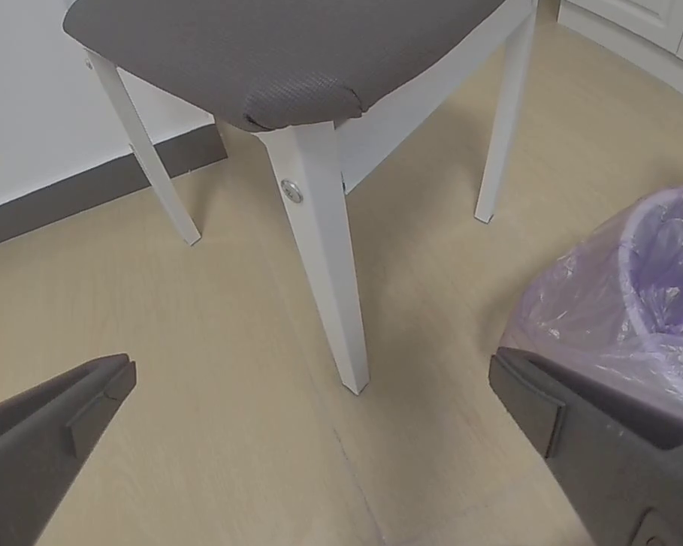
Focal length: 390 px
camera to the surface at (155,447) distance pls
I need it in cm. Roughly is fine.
48cm

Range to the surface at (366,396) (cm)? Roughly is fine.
50cm

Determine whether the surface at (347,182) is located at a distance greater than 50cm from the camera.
No

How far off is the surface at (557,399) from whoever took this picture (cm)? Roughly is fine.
8cm

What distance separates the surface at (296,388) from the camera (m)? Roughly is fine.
0.51m

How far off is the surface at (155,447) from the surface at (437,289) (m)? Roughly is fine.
0.44m

